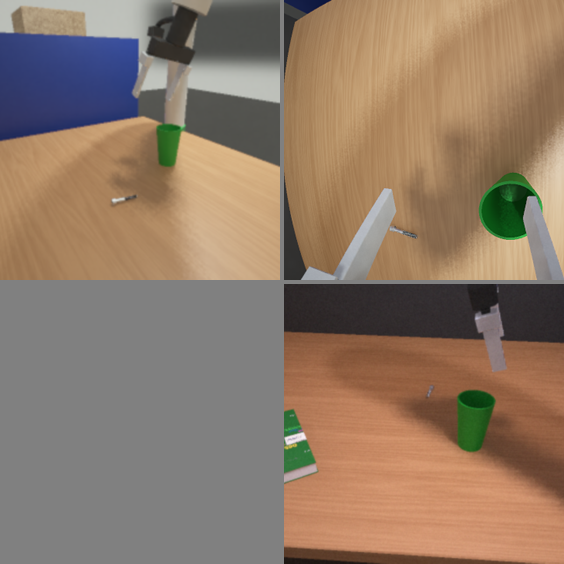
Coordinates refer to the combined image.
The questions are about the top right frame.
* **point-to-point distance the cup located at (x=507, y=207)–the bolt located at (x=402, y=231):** 0.20 m.
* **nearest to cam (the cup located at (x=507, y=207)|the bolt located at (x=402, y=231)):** The cup.
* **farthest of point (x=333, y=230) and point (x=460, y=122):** Point (x=333, y=230).
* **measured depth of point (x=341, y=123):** 0.44 m.
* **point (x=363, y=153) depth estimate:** 0.41 m.
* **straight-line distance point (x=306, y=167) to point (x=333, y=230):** 0.16 m.
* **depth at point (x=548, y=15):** 0.27 m.
